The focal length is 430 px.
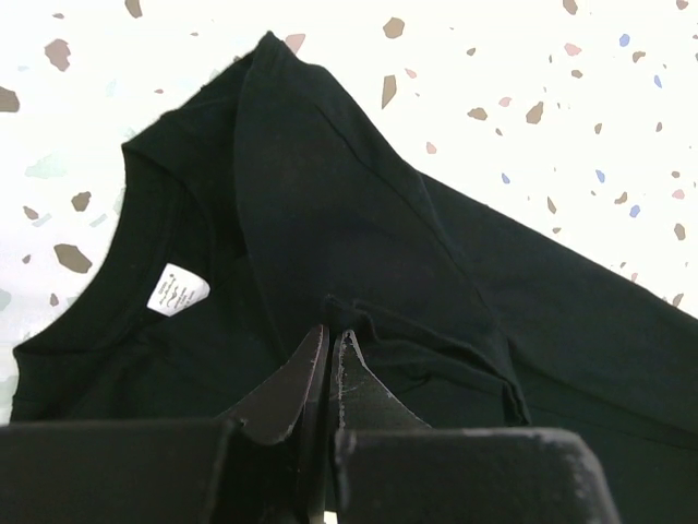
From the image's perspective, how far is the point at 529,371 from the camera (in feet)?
1.171

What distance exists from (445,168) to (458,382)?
0.542 ft

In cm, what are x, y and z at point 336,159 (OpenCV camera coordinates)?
(-1.3, -7.0, 28.3)

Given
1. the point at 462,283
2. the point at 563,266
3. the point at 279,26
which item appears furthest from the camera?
the point at 563,266

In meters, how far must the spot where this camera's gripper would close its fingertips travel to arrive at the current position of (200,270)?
0.149

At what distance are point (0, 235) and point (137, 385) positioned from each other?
0.111 metres

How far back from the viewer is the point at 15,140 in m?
0.229

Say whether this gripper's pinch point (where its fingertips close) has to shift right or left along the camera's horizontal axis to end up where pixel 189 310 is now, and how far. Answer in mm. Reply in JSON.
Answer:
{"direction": "left", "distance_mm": 94}

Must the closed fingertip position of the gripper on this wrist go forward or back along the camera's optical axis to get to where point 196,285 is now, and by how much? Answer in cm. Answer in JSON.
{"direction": "forward", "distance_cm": 11.7}

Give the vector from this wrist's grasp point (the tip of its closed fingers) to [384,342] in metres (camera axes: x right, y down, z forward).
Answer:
(0.028, 0.029, 0.149)

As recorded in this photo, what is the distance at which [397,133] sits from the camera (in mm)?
310

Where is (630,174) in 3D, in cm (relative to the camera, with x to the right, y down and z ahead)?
(26.2, -8.7, 40.1)

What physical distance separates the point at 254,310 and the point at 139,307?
69 mm

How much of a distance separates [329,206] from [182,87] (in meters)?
0.115

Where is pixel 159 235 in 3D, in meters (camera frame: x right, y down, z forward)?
(-0.118, -0.018, 0.255)

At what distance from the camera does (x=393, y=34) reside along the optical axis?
0.305 meters

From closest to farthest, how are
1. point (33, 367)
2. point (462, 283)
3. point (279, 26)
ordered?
1. point (33, 367)
2. point (279, 26)
3. point (462, 283)

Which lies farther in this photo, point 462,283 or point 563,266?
point 563,266

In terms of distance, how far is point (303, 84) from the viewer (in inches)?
10.86

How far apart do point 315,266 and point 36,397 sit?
0.574 ft

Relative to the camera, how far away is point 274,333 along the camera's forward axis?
280mm

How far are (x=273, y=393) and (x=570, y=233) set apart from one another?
1.186ft

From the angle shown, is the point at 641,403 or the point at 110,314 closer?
the point at 110,314

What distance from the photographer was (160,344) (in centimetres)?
25.6

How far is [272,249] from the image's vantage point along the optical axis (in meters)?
0.270

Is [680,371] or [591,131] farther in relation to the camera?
[680,371]

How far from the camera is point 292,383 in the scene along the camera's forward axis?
0.093 m
